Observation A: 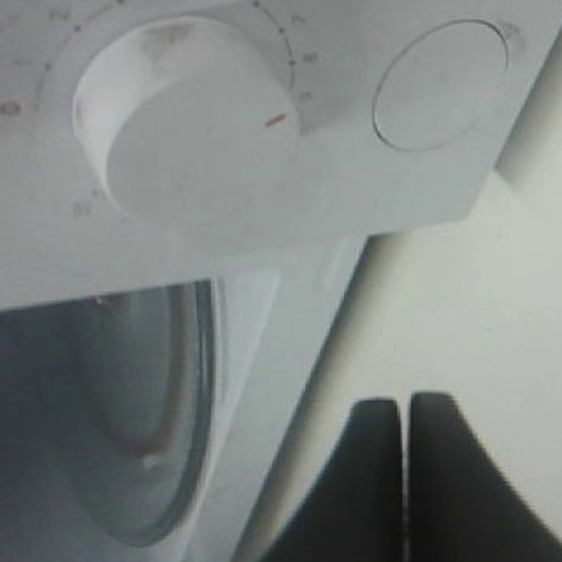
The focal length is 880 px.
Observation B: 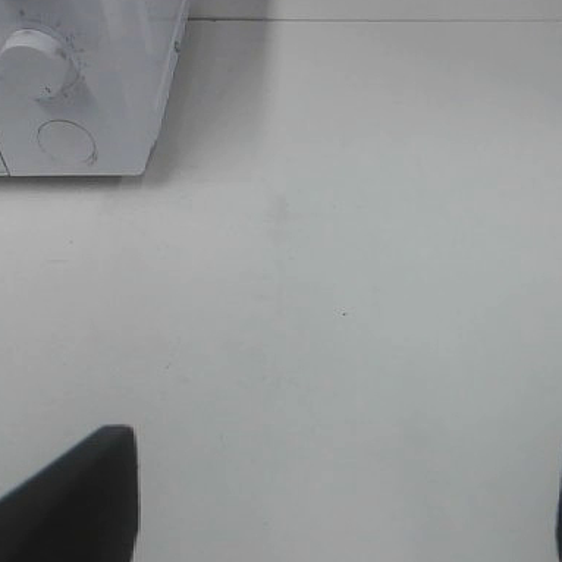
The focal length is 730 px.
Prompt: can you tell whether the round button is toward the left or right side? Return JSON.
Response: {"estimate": "left"}

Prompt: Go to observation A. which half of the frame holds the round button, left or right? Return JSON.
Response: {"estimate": "right"}

